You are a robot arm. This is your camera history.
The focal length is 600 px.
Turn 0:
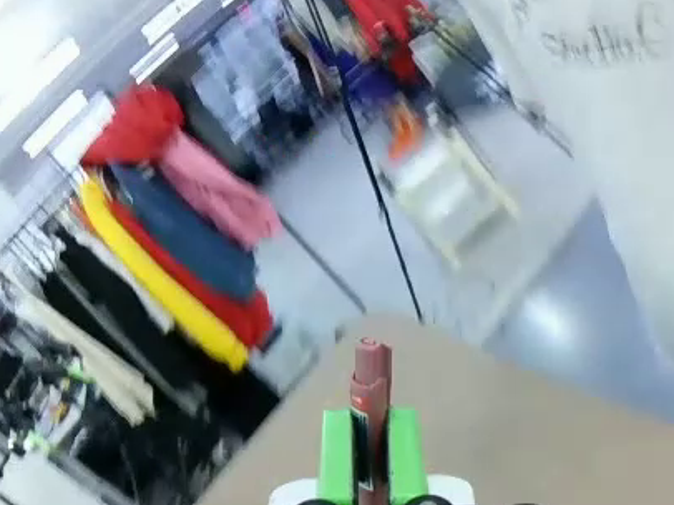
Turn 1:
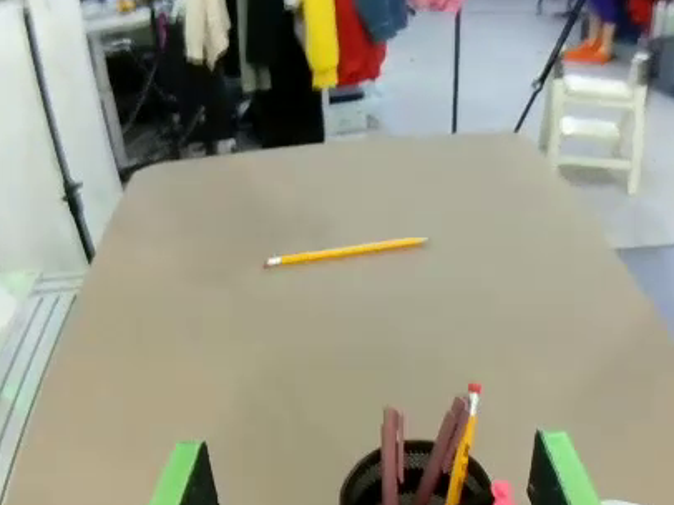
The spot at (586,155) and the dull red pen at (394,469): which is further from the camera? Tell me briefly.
the spot at (586,155)
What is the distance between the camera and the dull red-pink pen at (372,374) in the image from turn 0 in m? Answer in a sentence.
The depth is 0.14 metres.
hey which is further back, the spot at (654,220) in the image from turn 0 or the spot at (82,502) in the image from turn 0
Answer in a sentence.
That's the spot at (82,502) in the image from turn 0.
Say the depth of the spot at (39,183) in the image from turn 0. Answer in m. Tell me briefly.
Roughly 5.24 metres from the viewpoint.
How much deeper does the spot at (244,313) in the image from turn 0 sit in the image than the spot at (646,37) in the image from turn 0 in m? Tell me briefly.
Something like 1.61 metres.
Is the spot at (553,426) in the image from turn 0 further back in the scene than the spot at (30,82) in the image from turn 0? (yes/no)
No.
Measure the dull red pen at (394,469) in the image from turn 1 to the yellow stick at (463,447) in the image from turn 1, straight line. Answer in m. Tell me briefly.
Just about 0.04 metres.
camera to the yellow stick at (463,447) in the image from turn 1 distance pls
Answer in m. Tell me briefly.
Maybe 0.32 metres.
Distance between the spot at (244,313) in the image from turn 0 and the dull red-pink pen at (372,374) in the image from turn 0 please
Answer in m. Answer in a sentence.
I get 1.89 metres.
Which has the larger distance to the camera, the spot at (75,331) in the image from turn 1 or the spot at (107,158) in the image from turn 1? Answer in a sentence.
The spot at (107,158) in the image from turn 1 is deeper.
